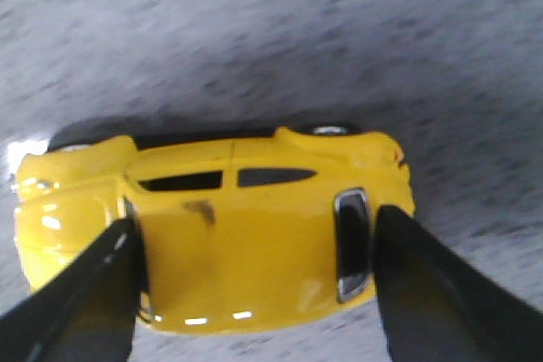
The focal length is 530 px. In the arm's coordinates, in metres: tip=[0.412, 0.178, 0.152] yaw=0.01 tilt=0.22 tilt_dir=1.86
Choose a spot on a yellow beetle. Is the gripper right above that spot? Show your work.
Yellow beetle: pixel (256, 224)
Where the gripper would land: (265, 252)
Gap right in the picture: about -0.001 m
Gap up in the picture: about 0.009 m
Picture right, in the arm's axes = (cos(yaw), sin(yaw)) = (cos(0.01), sin(0.01)) = (1.000, 0.010)
Picture up, in the arm's axes = (-sin(yaw), cos(yaw)) = (-0.010, 1.000)
Move = gap right * picture right + gap up * picture up = -0.001 * (1.000, 0.010) + 0.009 * (-0.010, 1.000) = (-0.001, 0.009) m
New position = tip + move = (0.412, 0.178) + (-0.001, 0.009) = (0.411, 0.187) m
Length of the move = sqrt((-0.001)^2 + 0.009^2) = 0.009 m
Lined up (within 0.02 m)? 0.009 < 0.02, so yes
